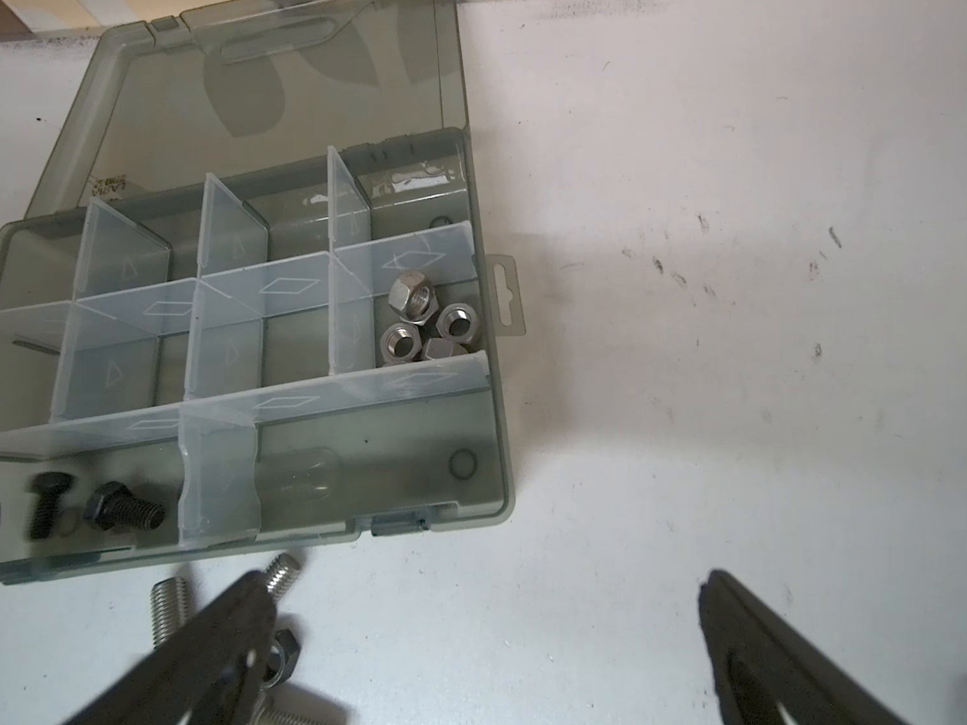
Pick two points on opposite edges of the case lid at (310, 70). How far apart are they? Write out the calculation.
Real size ~ 32.5 cm
Edge pixels: (65, 123), (456, 39)
Apparent size = sqrt((456 - 65)**2 + (123 - 39)**2) = 400 px
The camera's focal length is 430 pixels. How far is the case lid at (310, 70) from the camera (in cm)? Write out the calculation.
Depth = focal length * real size / apparent size = 430 * 32.5 / 400 = 34.9 cm
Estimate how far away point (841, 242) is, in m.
0.24
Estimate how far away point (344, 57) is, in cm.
34.5
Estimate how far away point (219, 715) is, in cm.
8.2
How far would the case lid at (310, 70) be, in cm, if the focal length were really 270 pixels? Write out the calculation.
Depth = focal length * real size / apparent size = 270 * 32.5 / 400 = 21.9 cm
